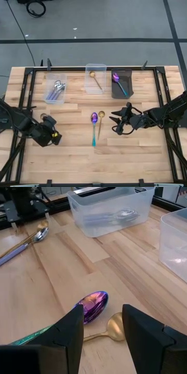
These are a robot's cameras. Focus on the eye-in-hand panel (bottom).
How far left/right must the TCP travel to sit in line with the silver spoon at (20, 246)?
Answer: Left by 18.0cm.
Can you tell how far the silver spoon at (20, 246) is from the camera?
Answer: Roughly 41.4cm.
